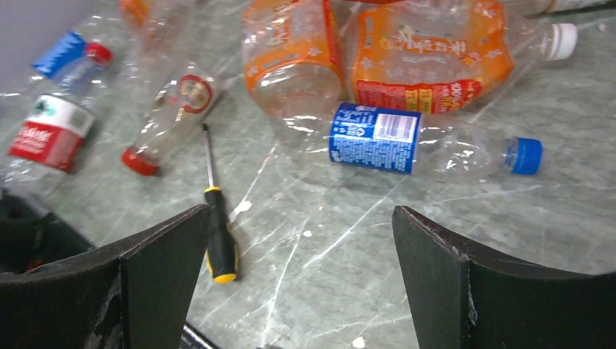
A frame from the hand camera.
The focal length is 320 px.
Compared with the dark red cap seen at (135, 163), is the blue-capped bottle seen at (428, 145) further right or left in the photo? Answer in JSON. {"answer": "right"}
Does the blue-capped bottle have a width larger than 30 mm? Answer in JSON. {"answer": true}
